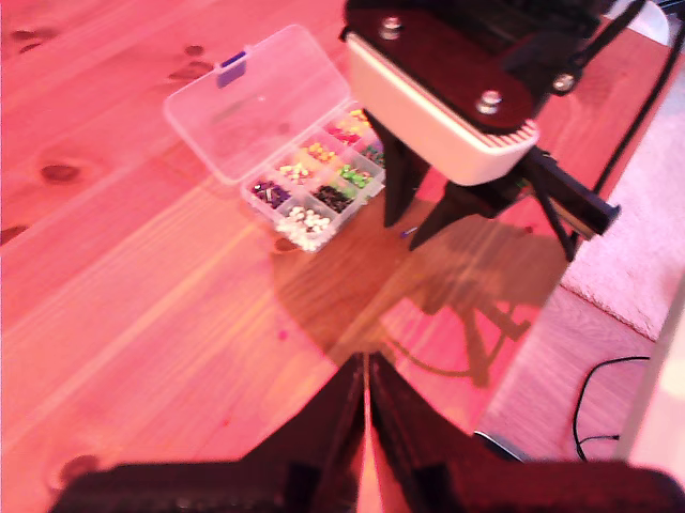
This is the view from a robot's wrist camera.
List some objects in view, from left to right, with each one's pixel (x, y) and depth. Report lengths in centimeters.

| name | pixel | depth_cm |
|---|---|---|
| clear plastic compartment box | [277, 123] | 35.8 |
| white fluffy rug | [632, 273] | 133.3 |

